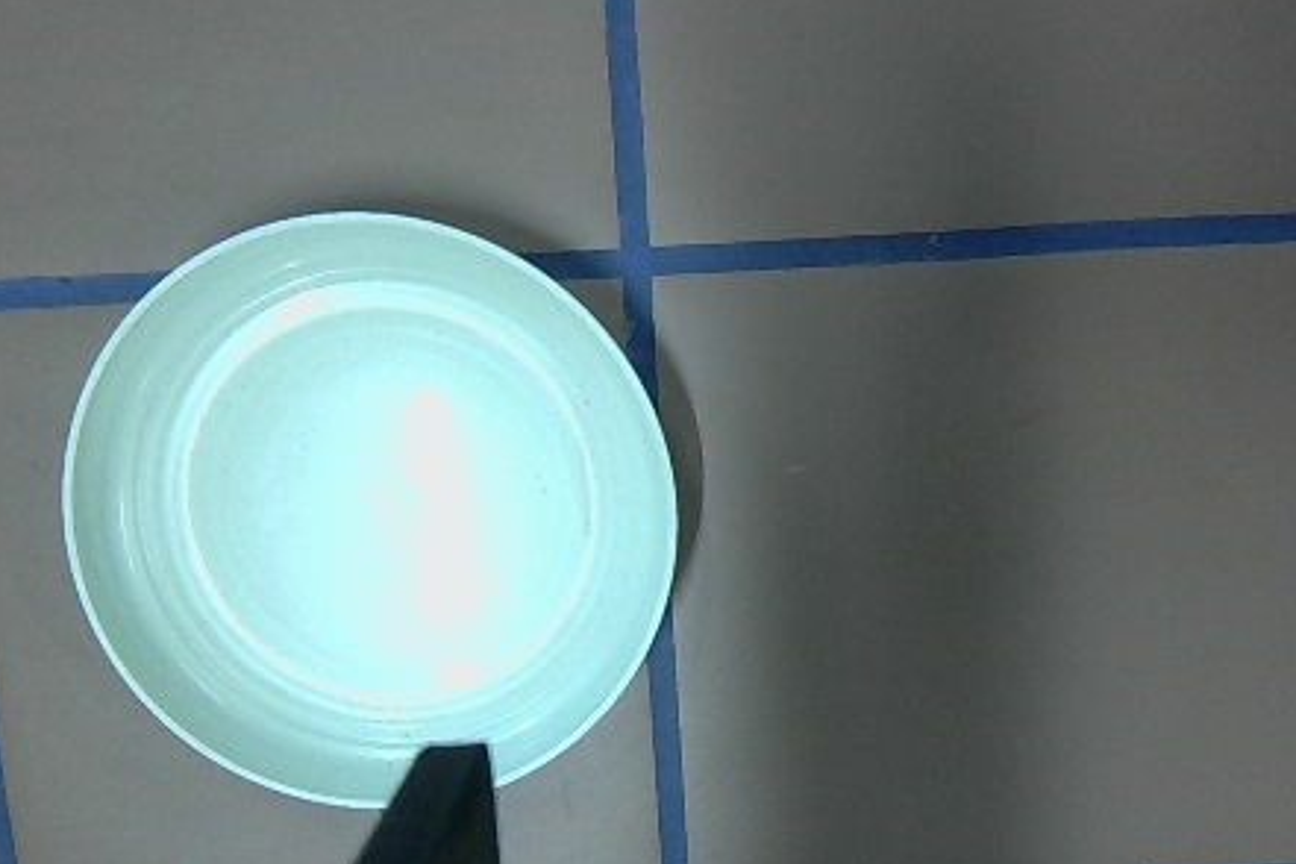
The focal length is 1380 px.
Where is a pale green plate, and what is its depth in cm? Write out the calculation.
Pixel: (374, 501)
Edge pixels: (72, 559), (665, 451)
Span in the image = sqrt((665 - 72)^2 + (559 - 451)^2) = 603 px
True span ≈ 19.5 cm
Depth = focal length * true span / span in the image = 1380 * 19.5 / 603 = 44.6 cm
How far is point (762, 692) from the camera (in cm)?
48.6
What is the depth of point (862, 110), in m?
0.449
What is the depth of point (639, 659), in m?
0.459
